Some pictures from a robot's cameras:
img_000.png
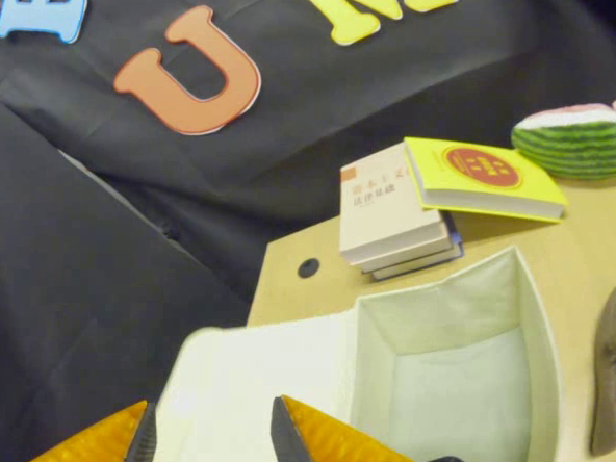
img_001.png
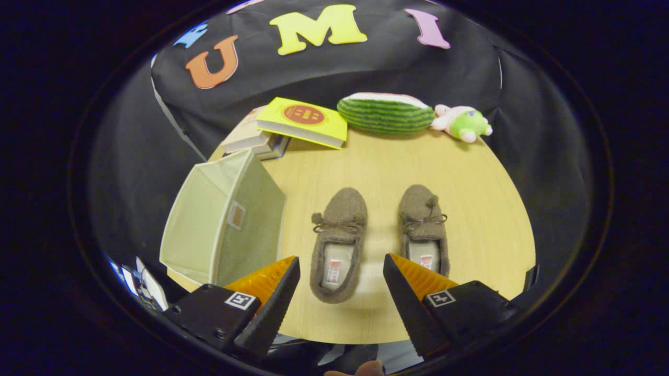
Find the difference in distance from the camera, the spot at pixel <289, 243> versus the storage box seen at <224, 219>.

0.135m

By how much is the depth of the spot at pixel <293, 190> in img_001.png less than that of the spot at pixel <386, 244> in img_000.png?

0.099m

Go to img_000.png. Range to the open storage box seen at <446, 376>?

0.385m

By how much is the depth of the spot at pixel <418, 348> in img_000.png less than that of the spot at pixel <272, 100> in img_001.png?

0.188m

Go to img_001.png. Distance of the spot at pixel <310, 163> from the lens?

0.478m

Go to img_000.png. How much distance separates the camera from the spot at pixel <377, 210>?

0.568m

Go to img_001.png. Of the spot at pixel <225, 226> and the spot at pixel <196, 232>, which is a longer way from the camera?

the spot at pixel <196, 232>

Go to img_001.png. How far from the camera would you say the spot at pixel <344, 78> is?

0.547m

